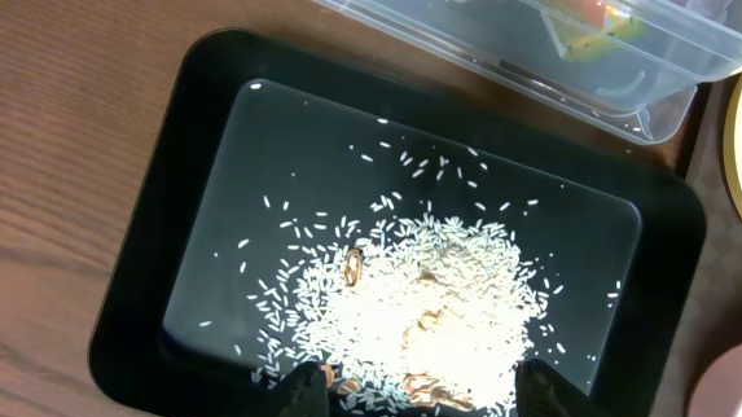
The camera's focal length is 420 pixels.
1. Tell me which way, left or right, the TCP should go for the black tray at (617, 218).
Right
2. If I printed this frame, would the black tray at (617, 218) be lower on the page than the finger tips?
No
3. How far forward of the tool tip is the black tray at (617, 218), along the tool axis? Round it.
Approx. 16 cm
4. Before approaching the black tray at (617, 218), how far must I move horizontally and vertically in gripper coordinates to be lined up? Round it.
Right by 12 cm, then down by 3 cm
